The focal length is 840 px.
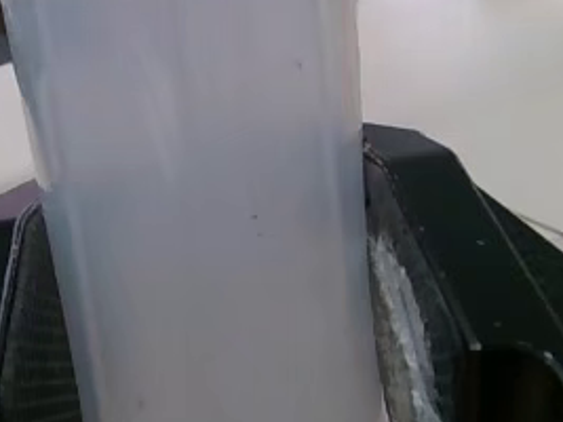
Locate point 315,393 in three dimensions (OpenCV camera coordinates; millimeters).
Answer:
(3, 18, 87)

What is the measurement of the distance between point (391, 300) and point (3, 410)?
0.127 feet

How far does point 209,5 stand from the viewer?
7.3cm

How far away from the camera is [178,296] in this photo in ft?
0.263

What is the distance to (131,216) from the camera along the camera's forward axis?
0.255ft

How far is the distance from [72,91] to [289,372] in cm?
3.5

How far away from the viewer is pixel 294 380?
86 millimetres

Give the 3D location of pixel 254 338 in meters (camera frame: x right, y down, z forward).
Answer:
(-0.003, 0.012, 0.083)

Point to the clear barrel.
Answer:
(192, 254)

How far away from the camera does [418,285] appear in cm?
7.4

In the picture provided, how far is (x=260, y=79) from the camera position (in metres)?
0.076

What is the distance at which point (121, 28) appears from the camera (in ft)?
0.238

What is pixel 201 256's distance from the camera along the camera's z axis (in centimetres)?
7.9

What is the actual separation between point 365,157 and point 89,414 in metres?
0.039
